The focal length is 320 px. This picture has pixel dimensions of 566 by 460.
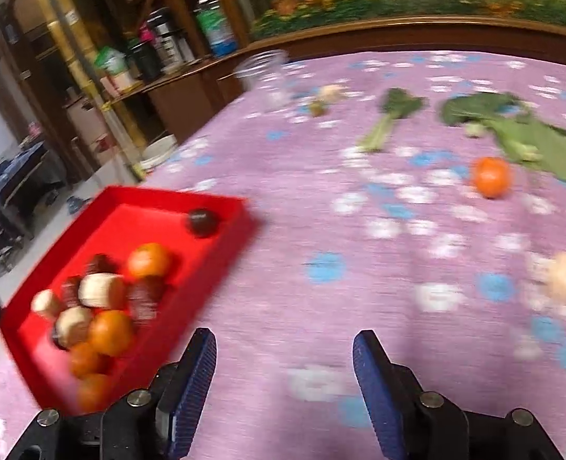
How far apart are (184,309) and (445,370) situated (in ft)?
0.569

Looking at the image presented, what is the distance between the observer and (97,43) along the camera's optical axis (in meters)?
1.565

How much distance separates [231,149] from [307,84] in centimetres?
21.8

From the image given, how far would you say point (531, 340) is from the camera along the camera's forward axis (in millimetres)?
134

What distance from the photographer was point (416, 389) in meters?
0.077

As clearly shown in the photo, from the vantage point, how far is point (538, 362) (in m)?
0.123

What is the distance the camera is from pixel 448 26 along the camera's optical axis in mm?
880

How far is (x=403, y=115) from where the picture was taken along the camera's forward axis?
1.146ft

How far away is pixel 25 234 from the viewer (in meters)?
2.690

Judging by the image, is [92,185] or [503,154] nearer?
[503,154]

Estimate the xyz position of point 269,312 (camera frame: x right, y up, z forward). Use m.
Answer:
(-0.009, -0.056, 0.212)

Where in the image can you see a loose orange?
[491,176]

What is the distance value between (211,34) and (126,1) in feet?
3.330

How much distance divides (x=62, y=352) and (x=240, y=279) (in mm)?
190

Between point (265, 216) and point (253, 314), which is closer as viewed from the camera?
point (253, 314)

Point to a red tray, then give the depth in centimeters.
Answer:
[120,200], 38.4 centimeters

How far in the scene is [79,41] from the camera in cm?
153.3

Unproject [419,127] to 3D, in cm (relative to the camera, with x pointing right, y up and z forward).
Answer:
(15.1, 11.6, 32.4)

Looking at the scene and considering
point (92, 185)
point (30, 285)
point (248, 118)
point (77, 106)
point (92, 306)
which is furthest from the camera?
point (77, 106)
